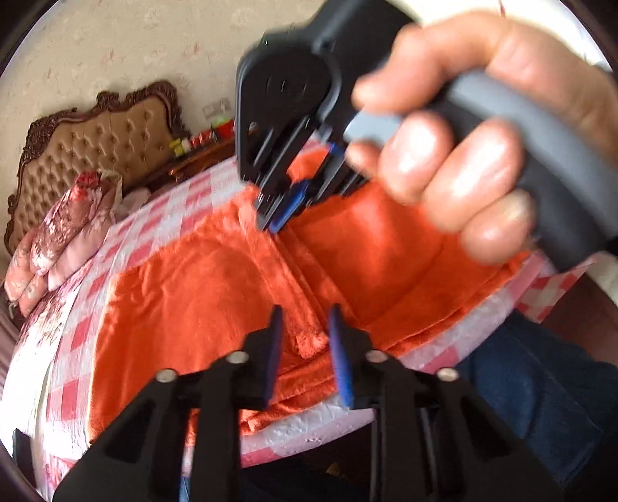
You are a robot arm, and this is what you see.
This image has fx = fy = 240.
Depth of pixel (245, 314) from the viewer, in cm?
14.3cm
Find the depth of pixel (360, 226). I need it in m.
0.179m
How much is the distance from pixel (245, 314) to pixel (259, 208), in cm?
7.7cm
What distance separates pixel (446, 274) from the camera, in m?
0.128m
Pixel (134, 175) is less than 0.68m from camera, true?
no
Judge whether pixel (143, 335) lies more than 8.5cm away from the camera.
yes
